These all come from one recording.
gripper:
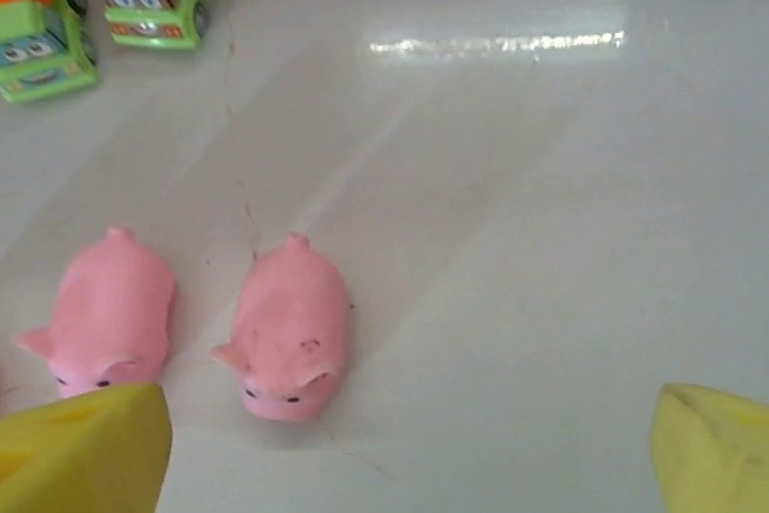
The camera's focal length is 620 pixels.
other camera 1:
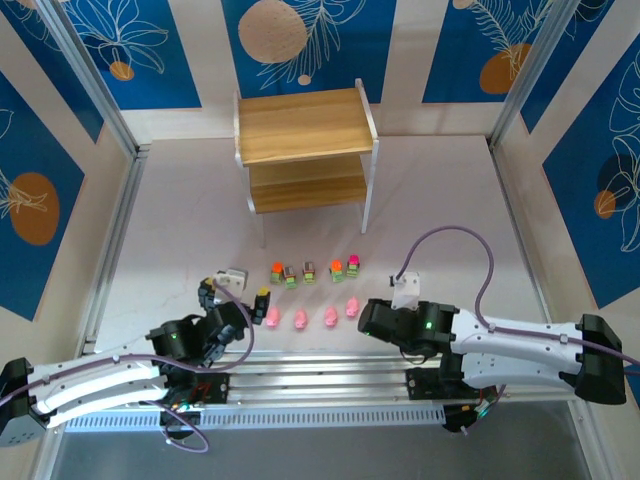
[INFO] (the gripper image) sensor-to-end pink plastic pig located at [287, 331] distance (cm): 15.9
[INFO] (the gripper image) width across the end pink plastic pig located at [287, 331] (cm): 3.3
